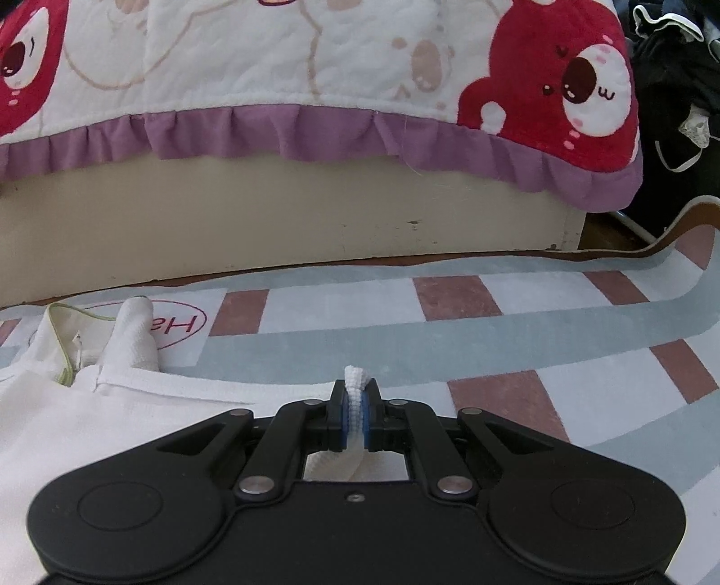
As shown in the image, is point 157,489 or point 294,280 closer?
point 157,489

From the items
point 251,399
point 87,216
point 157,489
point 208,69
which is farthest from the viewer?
point 87,216

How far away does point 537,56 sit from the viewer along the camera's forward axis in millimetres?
205

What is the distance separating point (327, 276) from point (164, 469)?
275mm

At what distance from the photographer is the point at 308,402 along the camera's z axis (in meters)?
0.097

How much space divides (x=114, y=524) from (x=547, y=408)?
0.221 metres

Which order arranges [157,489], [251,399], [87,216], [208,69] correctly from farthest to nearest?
[87,216], [208,69], [251,399], [157,489]

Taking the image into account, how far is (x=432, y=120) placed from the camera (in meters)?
0.243

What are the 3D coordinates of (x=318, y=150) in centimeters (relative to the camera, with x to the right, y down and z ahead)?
(-2.9, -12.7, 24.8)

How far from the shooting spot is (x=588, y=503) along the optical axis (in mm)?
41

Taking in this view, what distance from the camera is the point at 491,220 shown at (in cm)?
32.4

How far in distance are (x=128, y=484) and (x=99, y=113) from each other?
34.6cm

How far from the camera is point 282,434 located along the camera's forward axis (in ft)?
0.247

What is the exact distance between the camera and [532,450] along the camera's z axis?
6.8 cm

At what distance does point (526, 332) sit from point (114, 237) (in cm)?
42.3

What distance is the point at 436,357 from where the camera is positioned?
0.227m

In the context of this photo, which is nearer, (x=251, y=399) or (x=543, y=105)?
(x=251, y=399)

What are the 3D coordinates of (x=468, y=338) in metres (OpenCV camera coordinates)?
(0.086, 0.022, 0.241)

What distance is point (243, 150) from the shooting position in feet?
0.830

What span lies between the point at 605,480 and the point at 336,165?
29.1 centimetres

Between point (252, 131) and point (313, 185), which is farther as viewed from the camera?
point (313, 185)

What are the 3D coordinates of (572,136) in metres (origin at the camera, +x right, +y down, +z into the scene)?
(0.209, -0.165, 0.239)

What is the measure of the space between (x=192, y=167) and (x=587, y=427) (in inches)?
14.84
